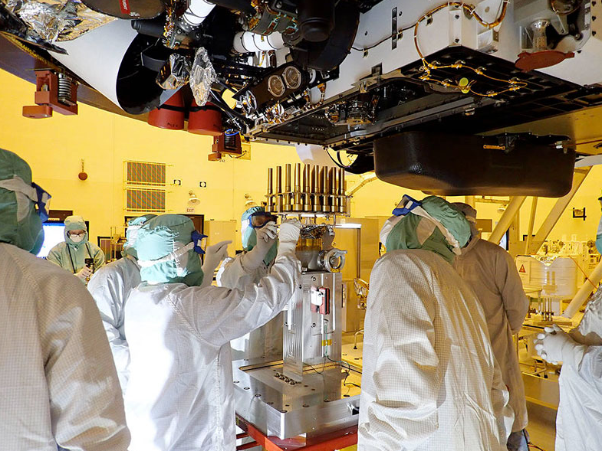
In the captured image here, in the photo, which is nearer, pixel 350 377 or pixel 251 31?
pixel 251 31

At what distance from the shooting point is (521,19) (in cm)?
127

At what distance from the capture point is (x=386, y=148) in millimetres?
2249

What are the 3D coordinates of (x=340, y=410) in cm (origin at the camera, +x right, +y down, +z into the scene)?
(18, 83, 194)

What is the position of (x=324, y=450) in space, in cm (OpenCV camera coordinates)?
(10, 97, 185)

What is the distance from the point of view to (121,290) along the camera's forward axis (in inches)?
98.1

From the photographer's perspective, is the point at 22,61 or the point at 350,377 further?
the point at 350,377

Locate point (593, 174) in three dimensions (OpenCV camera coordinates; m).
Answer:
(6.44, -1.11, 9.50)

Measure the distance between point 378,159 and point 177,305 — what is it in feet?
4.19

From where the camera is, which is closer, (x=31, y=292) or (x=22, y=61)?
(x=31, y=292)

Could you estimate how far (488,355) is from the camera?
5.12 feet

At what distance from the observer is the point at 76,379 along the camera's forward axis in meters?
1.00

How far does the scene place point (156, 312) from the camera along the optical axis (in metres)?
1.72

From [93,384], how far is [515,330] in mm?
2439

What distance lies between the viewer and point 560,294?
4228 millimetres

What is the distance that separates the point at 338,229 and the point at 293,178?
12.0ft

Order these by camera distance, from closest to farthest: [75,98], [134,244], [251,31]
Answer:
[251,31] → [75,98] → [134,244]

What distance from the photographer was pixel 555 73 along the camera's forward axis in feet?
4.78

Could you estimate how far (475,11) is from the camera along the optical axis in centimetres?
121

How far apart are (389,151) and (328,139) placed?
45 cm

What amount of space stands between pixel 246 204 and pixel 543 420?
5473mm

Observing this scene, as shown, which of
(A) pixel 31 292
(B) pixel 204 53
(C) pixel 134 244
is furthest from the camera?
(C) pixel 134 244

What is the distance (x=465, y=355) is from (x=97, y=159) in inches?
257
